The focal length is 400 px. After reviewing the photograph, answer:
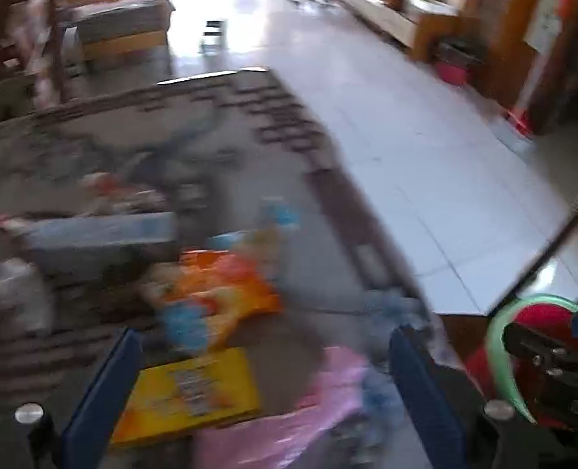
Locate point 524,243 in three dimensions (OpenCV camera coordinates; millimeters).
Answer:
(1028, 43, 1520)

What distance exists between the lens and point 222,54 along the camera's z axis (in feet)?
7.469

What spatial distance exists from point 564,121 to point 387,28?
1.433 meters

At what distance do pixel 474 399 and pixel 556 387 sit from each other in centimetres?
7.9

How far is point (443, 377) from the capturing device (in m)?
0.098

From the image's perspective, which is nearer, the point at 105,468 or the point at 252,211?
the point at 105,468

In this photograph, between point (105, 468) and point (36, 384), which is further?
point (36, 384)

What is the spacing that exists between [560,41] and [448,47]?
0.771 meters

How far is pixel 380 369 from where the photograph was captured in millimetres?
353

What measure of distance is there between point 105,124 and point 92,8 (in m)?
1.824

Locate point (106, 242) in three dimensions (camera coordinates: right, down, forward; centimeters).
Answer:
(-17.4, 0.9, 35.4)

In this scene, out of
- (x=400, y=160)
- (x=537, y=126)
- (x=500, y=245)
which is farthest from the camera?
(x=537, y=126)

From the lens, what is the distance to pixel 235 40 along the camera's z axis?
7.956 feet

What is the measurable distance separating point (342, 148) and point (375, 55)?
1117 mm

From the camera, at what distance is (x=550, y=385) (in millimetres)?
132

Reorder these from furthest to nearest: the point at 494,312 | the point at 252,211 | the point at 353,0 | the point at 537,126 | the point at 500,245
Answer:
the point at 353,0 → the point at 537,126 → the point at 500,245 → the point at 494,312 → the point at 252,211

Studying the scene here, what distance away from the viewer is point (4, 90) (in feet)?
2.088

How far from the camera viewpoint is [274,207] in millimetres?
392

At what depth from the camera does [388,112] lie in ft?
6.570

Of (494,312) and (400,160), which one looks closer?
(494,312)

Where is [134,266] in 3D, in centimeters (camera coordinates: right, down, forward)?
(-15.4, 3.2, 37.6)

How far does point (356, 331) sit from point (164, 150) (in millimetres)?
343

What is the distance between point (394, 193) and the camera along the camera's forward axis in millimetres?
1611
